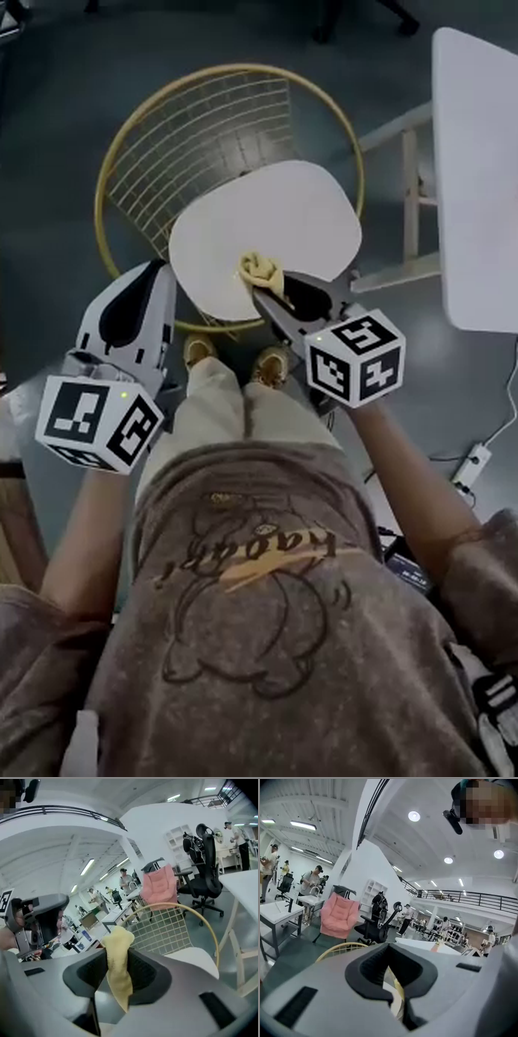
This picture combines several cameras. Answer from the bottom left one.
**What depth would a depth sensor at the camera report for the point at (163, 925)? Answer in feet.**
4.1 feet

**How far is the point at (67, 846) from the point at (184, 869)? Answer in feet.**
11.4 feet

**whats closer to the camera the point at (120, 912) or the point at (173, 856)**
the point at (120, 912)

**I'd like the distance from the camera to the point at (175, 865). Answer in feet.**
7.8 feet

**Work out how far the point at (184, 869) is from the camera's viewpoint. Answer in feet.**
6.6 feet

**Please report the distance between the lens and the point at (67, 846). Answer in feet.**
4.2 feet

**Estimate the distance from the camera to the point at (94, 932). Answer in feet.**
9.8 feet

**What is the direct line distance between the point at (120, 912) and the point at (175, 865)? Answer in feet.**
8.9 feet

